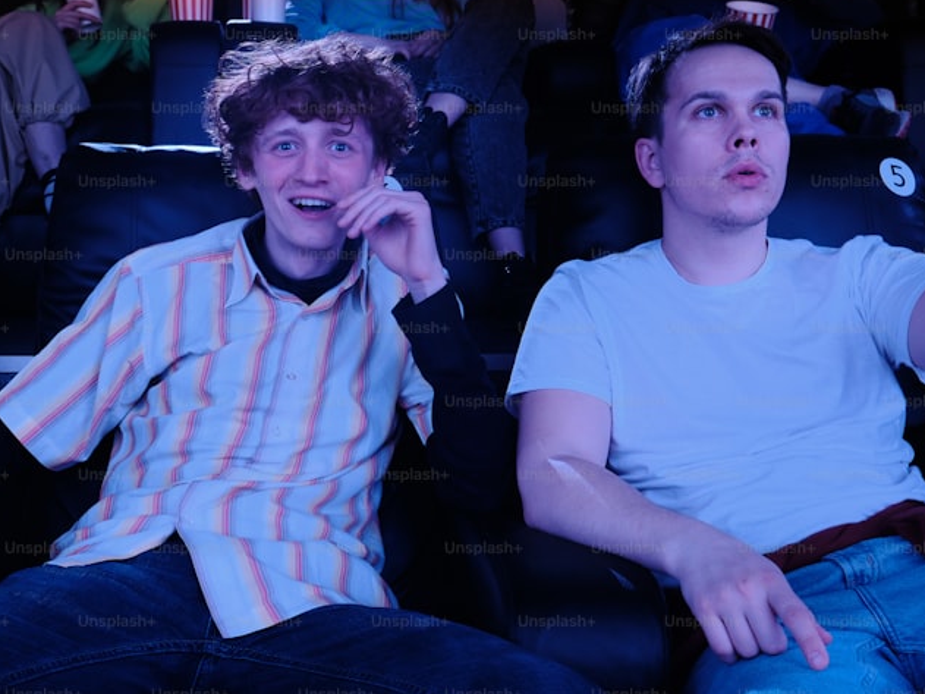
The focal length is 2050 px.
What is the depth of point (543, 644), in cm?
187.5
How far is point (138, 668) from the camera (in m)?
1.946
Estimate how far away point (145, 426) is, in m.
2.230
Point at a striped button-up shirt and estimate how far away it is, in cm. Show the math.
Position in the image: (229, 424)
Opposite edges: (62, 332), (374, 508)
Size in pixels = √((374 - 62)² + (508 - 332)²) = 358 px
Physical size ≈ 38.8 cm
Depth = focal length × physical size / size in pixels = 2050 × 38.8 / 358 = 222.2 cm
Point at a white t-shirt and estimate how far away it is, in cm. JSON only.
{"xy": [742, 379], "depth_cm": 220.9}
